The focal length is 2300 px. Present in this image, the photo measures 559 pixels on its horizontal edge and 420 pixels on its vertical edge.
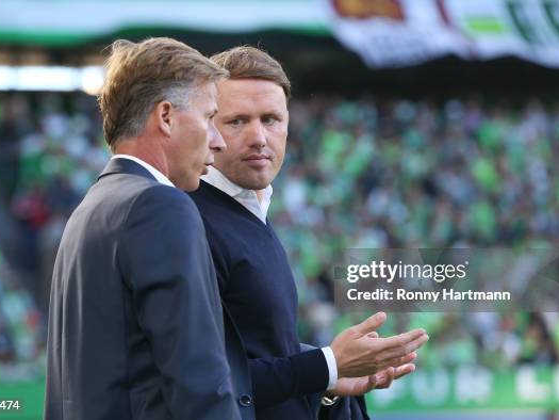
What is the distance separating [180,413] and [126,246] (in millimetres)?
315

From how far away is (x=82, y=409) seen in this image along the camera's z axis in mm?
3871

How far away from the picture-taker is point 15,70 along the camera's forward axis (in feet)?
83.0

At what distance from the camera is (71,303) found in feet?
13.0

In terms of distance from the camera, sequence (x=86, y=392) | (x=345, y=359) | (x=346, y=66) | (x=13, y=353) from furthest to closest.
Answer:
(x=346, y=66), (x=13, y=353), (x=345, y=359), (x=86, y=392)

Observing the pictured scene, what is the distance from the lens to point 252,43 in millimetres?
25484

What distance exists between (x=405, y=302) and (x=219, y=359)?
2164 millimetres

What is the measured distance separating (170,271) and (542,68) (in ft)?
81.1

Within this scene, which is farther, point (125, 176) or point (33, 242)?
point (33, 242)

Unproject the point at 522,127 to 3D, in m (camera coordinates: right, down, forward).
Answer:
(3.01, -1.02, 28.52)

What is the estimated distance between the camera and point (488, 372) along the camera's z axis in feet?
77.7

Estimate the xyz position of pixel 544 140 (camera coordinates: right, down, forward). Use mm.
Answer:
(3278, -862, 28458)

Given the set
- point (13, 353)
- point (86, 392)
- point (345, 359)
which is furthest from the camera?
point (13, 353)

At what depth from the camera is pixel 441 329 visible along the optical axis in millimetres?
24487

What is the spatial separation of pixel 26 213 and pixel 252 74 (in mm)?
19509

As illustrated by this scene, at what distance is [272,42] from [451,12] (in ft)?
7.91

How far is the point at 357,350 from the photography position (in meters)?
4.95

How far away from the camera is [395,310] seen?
5.84m

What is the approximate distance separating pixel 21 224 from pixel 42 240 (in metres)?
0.37

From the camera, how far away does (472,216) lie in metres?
26.8

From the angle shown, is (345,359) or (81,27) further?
(81,27)

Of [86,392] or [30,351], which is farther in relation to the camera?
[30,351]

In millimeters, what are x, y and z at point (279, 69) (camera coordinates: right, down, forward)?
(0, -332, 5453)
